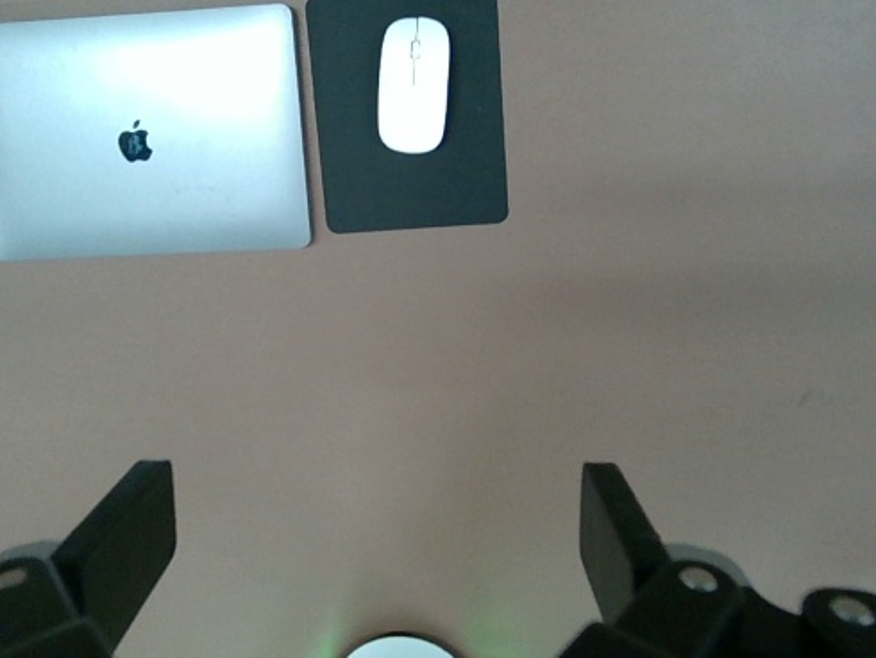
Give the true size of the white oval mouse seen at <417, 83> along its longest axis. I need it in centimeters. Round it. Approx. 11 cm.
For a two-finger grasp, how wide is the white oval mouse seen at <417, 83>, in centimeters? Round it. Approx. 6 cm.
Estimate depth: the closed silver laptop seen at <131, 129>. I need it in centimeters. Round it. Approx. 61 cm.
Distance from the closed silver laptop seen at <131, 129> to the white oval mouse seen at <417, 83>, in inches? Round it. Approx. 10 in.
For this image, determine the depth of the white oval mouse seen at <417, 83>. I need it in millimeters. Approx. 585 mm.
